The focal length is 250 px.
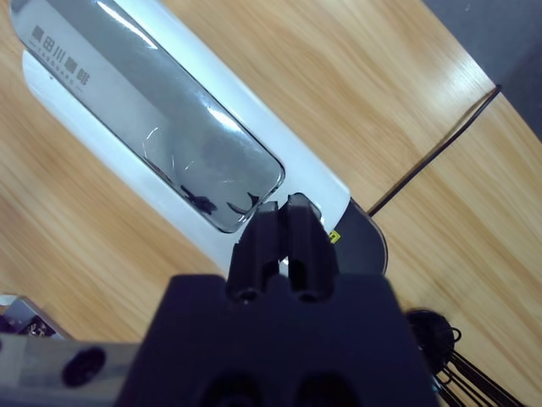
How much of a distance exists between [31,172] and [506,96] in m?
1.70

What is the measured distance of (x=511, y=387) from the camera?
401mm

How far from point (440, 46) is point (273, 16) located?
24.3 centimetres

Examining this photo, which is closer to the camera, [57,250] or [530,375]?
[57,250]

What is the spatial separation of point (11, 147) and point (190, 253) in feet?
0.92

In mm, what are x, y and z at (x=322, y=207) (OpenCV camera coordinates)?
(25, -5, 139)

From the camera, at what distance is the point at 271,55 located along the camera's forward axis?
0.34 meters

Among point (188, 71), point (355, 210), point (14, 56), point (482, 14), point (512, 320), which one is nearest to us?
point (188, 71)

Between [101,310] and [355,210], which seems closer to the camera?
[355,210]

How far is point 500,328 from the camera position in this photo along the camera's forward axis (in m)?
0.39

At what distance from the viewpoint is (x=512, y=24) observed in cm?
112.3

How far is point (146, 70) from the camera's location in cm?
12.8

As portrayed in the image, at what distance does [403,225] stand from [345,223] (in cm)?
22.2

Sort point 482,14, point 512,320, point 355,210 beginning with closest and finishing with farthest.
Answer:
point 355,210, point 512,320, point 482,14

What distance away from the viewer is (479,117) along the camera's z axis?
36.5 cm

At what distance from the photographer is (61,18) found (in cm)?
12.3

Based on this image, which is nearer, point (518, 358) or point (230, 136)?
point (230, 136)

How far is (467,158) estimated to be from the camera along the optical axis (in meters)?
0.37

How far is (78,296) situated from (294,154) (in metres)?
0.38

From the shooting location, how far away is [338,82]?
0.35 m

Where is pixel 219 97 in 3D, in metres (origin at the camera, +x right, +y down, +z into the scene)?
(-0.031, -0.063, 0.134)

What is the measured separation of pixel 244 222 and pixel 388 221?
0.30 metres

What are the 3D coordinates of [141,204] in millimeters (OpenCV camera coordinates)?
(-187, -15, 344)
